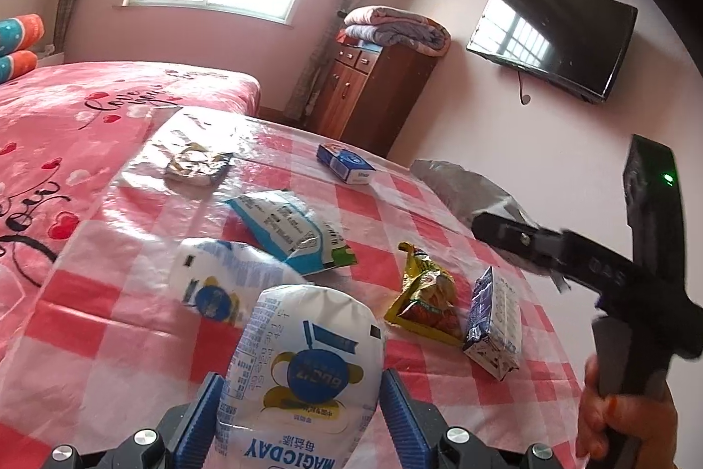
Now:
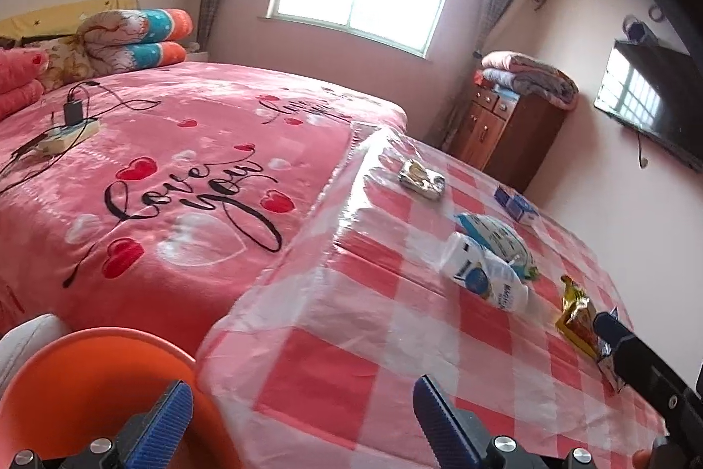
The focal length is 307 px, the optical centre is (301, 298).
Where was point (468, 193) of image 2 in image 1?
[272, 163]
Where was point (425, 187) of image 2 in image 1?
[192, 174]
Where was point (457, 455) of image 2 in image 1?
on the gripper
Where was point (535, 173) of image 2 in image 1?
[404, 121]
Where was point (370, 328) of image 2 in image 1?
[59, 408]
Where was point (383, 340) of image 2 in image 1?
[74, 420]
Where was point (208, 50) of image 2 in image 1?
[64, 50]
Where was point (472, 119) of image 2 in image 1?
[334, 77]
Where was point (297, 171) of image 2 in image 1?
[93, 180]
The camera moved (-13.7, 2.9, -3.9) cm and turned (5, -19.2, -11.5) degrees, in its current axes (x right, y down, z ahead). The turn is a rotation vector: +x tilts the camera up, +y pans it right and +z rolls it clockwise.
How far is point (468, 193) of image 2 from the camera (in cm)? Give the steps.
In image 1: (272, 163)
Lens distortion: too large to triangulate
Depth by eye ≈ 39.1 cm
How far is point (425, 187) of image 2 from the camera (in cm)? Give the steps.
In image 1: (192, 174)
Lens distortion: too large to triangulate
Depth by eye ≈ 33.1 cm
